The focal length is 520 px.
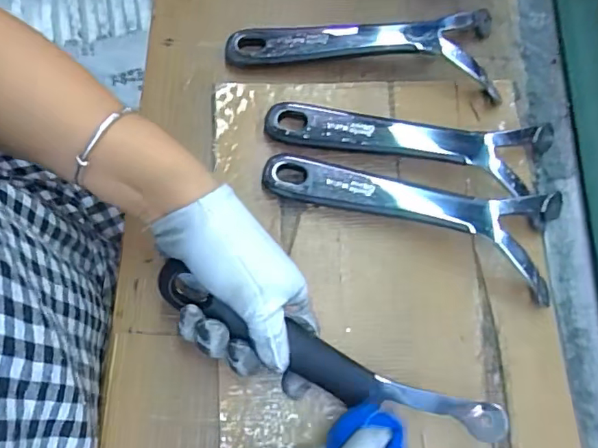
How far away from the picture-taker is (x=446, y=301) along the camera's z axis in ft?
1.263

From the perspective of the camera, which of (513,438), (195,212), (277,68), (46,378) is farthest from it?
(277,68)

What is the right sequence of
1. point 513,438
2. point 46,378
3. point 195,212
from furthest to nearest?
point 513,438 > point 195,212 > point 46,378

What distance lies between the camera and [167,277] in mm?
318

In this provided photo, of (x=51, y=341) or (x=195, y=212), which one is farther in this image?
(x=195, y=212)

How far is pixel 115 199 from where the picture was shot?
0.315 metres

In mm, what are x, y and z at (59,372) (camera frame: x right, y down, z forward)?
(-114, 71, 240)

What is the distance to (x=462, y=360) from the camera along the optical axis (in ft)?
1.223

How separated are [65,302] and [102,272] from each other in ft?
0.331

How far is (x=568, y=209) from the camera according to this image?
417 millimetres

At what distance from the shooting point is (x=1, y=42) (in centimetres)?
28.7

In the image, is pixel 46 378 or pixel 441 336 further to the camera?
pixel 441 336

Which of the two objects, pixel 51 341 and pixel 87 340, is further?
pixel 87 340

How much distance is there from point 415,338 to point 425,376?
2.6 cm

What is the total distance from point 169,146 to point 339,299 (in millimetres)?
164

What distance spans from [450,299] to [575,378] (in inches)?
3.88

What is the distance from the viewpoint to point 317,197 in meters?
0.385

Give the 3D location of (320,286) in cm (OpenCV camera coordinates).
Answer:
(1.5, 4.6, 38.0)

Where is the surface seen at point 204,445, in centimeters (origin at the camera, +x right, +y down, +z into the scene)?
(-6.2, 14.6, 34.0)

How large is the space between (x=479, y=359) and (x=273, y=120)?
230mm

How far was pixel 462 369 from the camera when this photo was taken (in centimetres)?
37.0

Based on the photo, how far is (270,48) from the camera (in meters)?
0.418

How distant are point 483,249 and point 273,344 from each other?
188 millimetres
